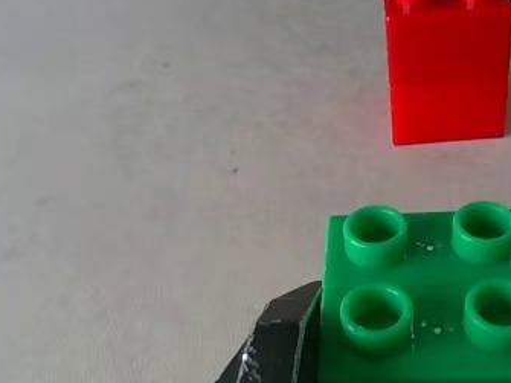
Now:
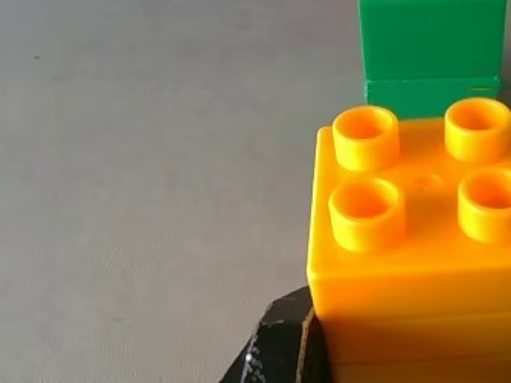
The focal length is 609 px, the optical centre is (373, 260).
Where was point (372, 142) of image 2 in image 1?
moved
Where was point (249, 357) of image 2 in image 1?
on the gripper
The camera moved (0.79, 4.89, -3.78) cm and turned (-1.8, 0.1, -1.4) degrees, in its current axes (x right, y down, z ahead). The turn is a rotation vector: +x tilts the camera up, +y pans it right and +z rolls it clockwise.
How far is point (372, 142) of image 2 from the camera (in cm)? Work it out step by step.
Match in image 1: it moved, so can't triangulate
Depth by eye ≈ 8.5 cm
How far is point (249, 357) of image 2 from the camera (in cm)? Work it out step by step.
Match in image 1: it moves with the camera, so can't triangulate
Depth by eye ≈ 7.3 cm
